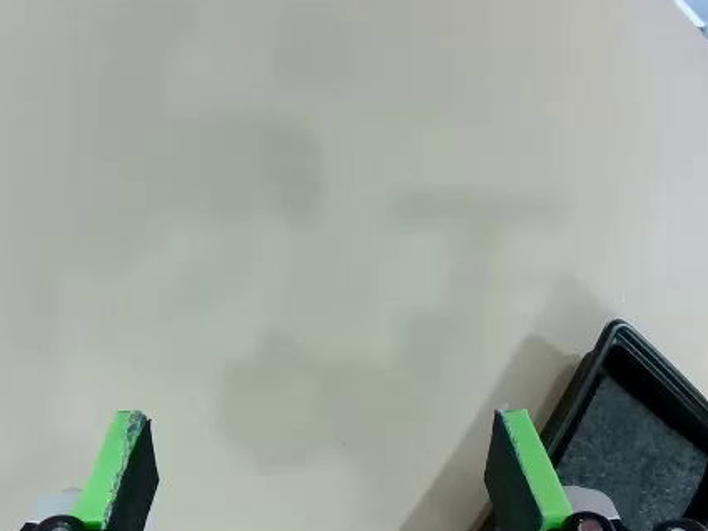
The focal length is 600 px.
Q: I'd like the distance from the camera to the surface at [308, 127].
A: Roughly 0.262 m.
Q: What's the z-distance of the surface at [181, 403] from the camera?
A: Roughly 0.235 m.
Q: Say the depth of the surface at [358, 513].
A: Roughly 0.246 m.
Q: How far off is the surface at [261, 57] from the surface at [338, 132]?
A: Roughly 0.050 m.
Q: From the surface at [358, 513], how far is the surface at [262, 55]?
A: Roughly 0.209 m.
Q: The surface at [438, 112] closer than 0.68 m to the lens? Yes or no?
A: Yes.
